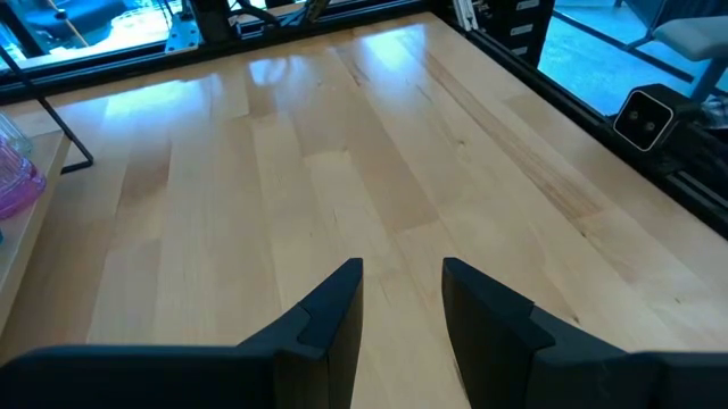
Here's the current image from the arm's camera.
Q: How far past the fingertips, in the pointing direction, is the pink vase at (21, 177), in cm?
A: 19.0
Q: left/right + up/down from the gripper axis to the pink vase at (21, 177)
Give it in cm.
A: 29.3 left, 2.3 down
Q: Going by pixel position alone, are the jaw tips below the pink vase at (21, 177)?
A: yes
